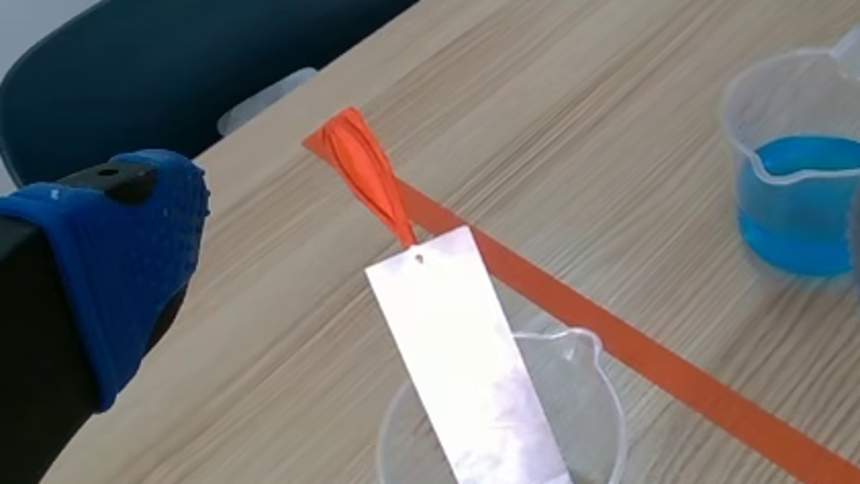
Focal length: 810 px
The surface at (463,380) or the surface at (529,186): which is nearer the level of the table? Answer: surface at (529,186)
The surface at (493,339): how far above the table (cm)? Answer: 9.0
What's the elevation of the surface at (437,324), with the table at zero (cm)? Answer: 10.3
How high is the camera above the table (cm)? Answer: 35.4
